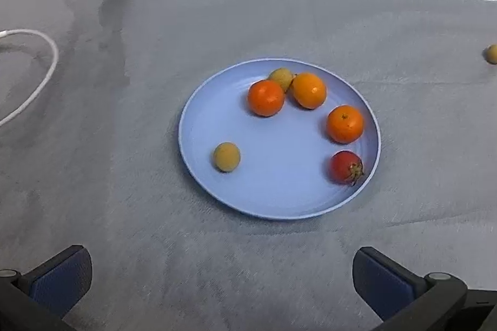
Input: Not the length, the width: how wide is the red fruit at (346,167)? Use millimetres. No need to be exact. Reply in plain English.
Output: Probably around 33 mm.
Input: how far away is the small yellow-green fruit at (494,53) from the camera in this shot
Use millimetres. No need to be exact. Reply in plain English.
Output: It's about 444 mm away.
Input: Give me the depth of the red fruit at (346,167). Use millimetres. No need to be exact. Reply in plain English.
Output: The red fruit at (346,167) sits about 352 mm away.
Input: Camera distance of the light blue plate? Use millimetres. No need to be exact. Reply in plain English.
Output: I'd estimate 408 mm.
